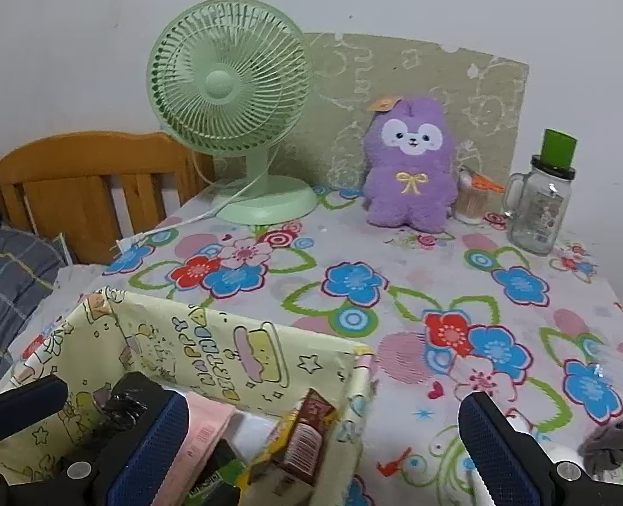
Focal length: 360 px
**Question:** Tell me the distance between the camera and the green desk fan at x=230, y=90.
[A] 2.118 meters
[B] 0.680 meters
[C] 1.200 meters
[D] 0.385 meters
**Answer:** D

**Question:** Tell me the distance between the camera and the floral tablecloth at x=355, y=305.
[A] 0.185 meters
[B] 0.363 meters
**Answer:** B

**Question:** Tell me the distance between the camera and the wooden headboard at x=81, y=177.
[A] 0.739 meters
[B] 1.445 meters
**Answer:** A

